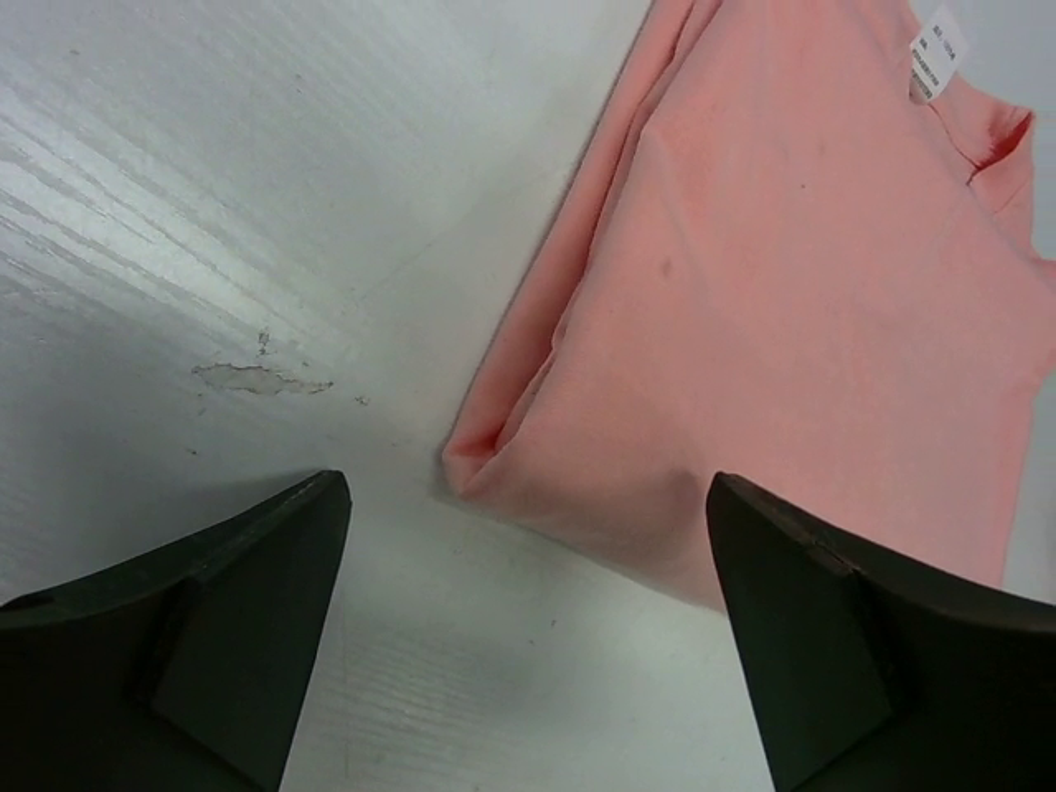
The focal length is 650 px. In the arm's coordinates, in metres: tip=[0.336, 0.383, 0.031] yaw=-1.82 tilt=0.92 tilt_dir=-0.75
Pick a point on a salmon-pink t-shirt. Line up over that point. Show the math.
Salmon-pink t-shirt: at (786, 289)
Spot straight below the gripper: (522, 484)
Error right in the image ~ 0.087 m
Error up in the image ~ 0.047 m
Image right, in the arm's axes = (cos(yaw), sin(yaw)) = (cos(-1.82), sin(-1.82)) = (-0.247, -0.969)
Image up, in the arm's axes = (-sin(yaw), cos(yaw)) = (0.969, -0.247)
Move = error right * image right + error up * image up = 0.087 * (-0.247, -0.969) + 0.047 * (0.969, -0.247) = (0.024, -0.096) m
Goal = tip + move = (0.336, 0.383) + (0.024, -0.096) = (0.360, 0.287) m
Length of the move = sqrt(0.024**2 + (-0.096)**2) = 0.099 m
Lined up before the move (within 0.02 m)? 0.099 >= 0.02, so no
